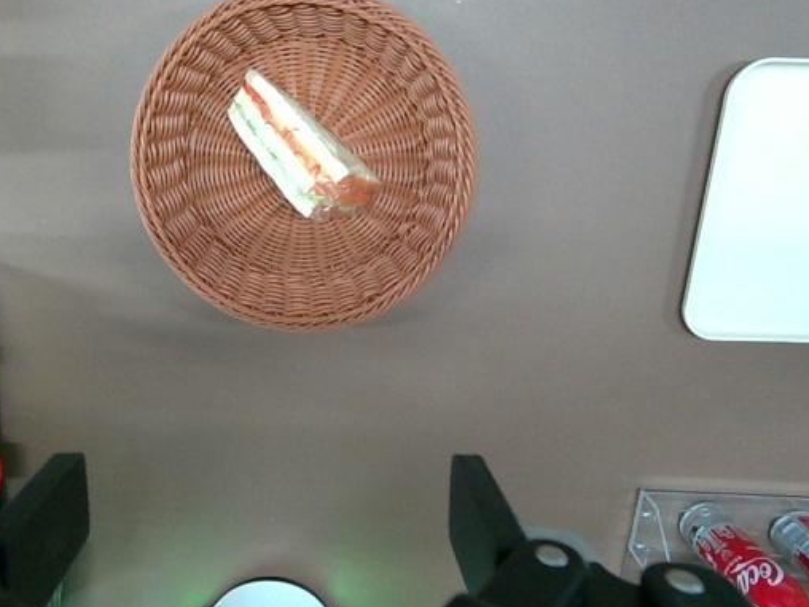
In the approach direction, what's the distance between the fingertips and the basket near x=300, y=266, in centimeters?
~42.9 centimeters
